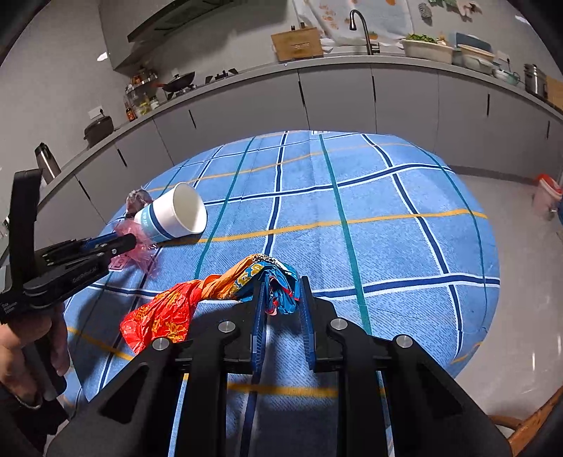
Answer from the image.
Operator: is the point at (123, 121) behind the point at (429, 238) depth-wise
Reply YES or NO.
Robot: YES.
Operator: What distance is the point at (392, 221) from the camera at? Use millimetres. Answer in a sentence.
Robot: From the lens, the point at (392, 221) is about 196 millimeters away.
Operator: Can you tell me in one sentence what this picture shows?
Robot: A hand-held gripper reaches over a table with a blue checked cloth, where a white cup and some crumpled colourful wrappers lie, in a kitchen with grey cabinets.
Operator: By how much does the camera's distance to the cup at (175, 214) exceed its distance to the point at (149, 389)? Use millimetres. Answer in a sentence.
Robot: Depth-wise, the cup at (175, 214) exceeds the point at (149, 389) by 177 millimeters.
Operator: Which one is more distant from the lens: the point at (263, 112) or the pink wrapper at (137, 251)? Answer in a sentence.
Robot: Between the point at (263, 112) and the pink wrapper at (137, 251), the object deeper in the scene is the point at (263, 112).
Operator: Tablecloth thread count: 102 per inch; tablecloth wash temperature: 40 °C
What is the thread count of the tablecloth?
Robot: 102 per inch
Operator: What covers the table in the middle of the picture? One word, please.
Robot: Tablecloth
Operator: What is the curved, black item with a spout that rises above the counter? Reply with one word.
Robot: Faucet
